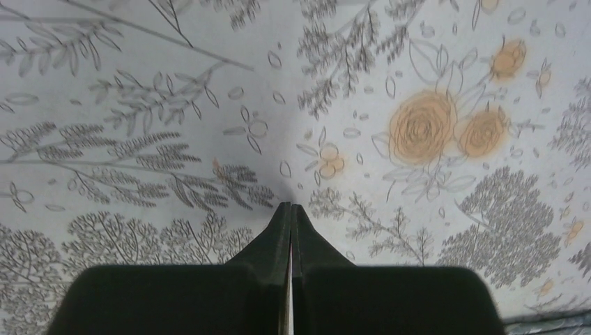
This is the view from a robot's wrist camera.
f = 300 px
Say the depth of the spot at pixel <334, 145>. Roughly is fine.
15 cm
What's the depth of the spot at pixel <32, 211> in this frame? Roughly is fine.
12 cm
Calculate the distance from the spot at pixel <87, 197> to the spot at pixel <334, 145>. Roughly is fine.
11 cm
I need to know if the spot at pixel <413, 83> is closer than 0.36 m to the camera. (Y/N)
Y
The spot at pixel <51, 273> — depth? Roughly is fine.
13 cm
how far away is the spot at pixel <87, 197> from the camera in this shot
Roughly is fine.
12 cm
